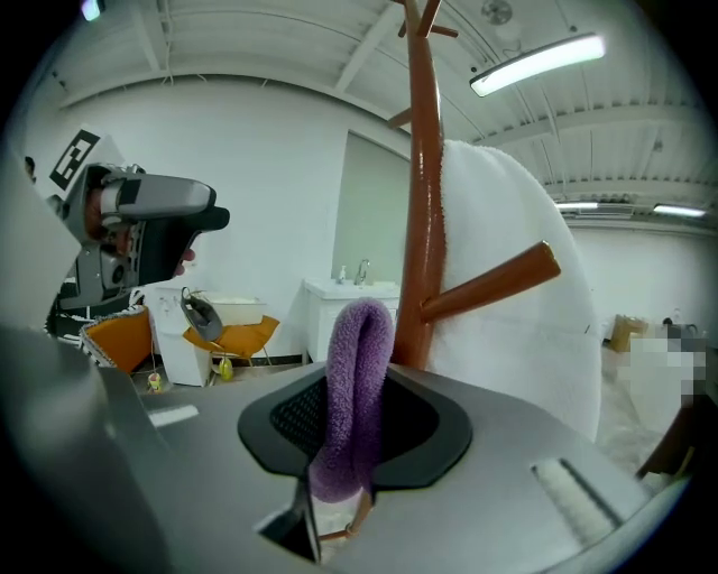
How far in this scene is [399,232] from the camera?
1942 mm

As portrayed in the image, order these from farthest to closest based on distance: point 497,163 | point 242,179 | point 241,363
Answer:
point 241,363 → point 242,179 → point 497,163

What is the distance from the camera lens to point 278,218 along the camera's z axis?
4.093 feet

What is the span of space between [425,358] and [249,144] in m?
1.796

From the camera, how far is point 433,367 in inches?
5.02

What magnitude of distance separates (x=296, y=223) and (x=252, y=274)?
54.1 cm

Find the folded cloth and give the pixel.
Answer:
(350, 394)

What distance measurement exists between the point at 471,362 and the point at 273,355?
1.599 m

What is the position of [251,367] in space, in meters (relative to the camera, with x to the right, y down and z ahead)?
(-0.961, 0.764, 1.272)

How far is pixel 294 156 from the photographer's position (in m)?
1.226

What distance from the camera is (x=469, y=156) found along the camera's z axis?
0.105m

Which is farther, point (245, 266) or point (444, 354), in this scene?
point (245, 266)

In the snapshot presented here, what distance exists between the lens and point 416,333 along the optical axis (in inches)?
5.03

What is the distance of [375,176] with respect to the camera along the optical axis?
169.1cm

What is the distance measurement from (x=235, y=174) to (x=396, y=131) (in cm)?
190.8

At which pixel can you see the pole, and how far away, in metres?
[423,192], 0.123 metres

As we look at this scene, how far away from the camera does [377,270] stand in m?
1.814

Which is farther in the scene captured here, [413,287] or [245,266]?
[245,266]

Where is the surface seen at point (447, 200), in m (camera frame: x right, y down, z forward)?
(0.067, -0.063, 0.114)
